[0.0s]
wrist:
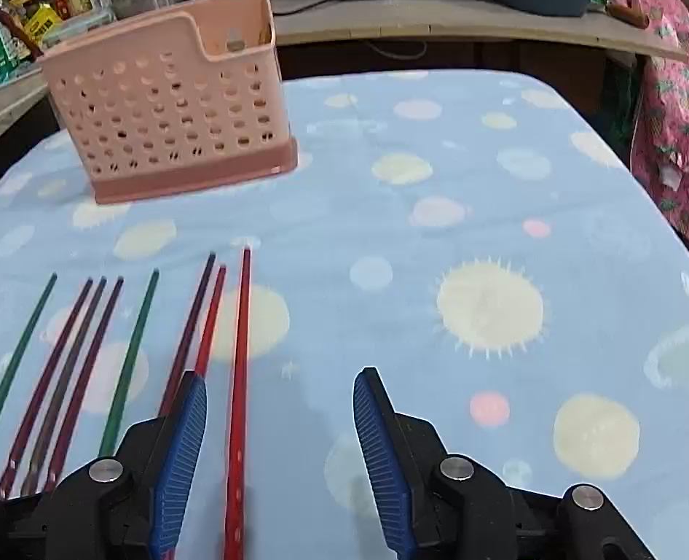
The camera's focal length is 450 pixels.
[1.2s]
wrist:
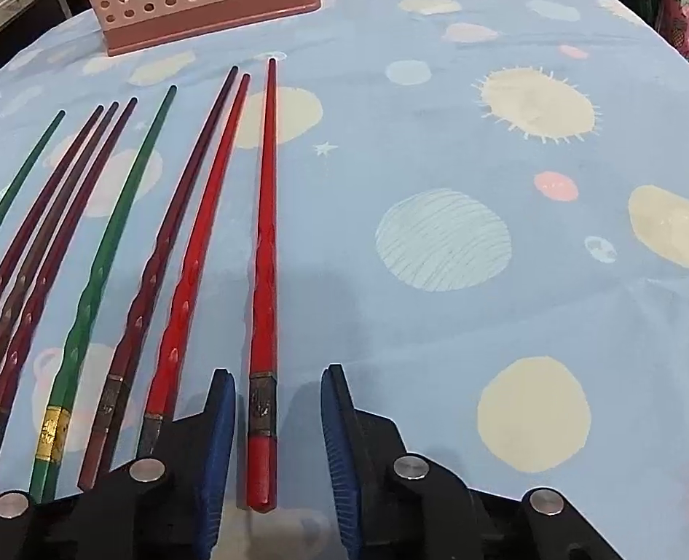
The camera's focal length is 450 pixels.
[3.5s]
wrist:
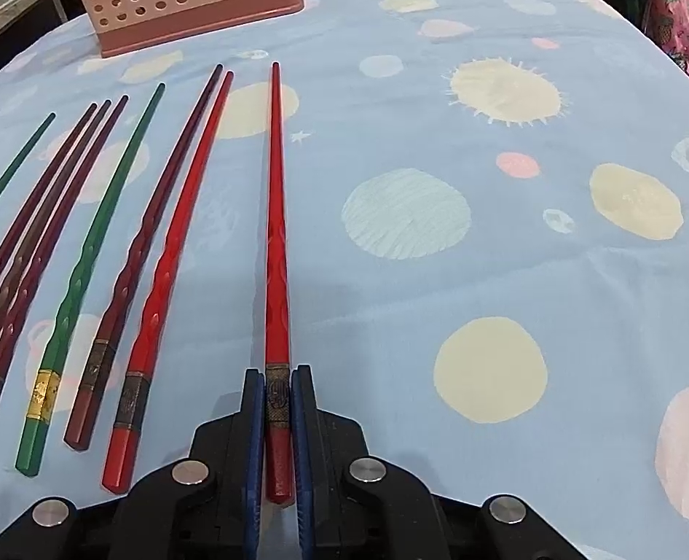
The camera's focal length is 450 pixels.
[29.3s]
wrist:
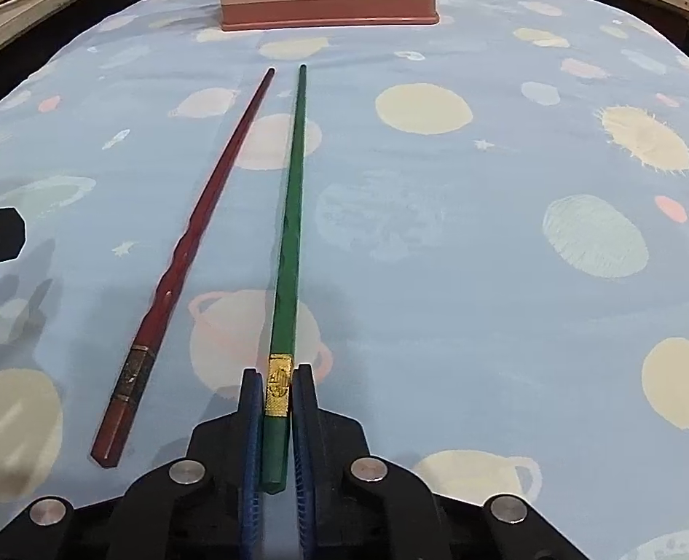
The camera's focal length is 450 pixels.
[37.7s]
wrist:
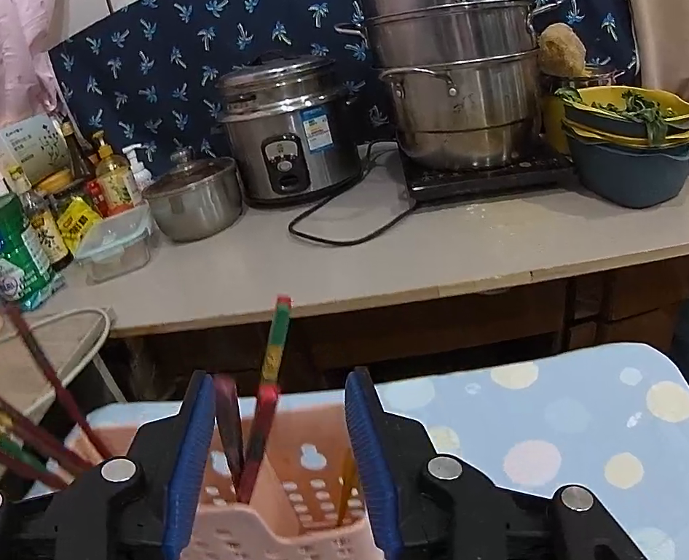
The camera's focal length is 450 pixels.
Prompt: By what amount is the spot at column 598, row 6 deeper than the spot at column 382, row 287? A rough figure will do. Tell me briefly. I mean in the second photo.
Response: The spot at column 598, row 6 is 15 centimetres farther back.

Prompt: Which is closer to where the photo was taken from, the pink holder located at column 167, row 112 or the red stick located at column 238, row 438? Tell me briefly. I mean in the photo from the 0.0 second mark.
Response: The red stick, I think.

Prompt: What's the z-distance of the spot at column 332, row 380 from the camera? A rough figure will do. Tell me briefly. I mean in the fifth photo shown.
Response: It's roughly 79 centimetres from the lens.

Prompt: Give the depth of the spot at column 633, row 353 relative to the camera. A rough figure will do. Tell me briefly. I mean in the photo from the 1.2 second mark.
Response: 12 centimetres from the camera.

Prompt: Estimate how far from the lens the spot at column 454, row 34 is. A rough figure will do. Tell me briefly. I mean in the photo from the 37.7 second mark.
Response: 56 centimetres.

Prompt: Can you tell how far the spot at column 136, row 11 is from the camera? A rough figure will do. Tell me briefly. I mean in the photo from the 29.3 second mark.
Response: 43 centimetres, roughly.

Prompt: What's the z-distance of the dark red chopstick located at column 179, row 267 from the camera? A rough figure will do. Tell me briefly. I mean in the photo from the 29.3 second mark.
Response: 16 centimetres from the camera.

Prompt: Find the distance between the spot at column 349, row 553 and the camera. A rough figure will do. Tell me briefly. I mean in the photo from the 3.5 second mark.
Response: It's about 6 centimetres away.

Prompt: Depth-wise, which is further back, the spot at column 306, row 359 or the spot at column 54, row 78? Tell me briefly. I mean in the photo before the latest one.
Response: It would be the spot at column 54, row 78.

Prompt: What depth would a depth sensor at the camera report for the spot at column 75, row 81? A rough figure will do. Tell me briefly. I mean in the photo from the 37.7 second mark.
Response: 96 centimetres, roughly.

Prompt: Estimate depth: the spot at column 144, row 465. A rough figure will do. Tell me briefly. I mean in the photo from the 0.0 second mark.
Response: 8 centimetres.

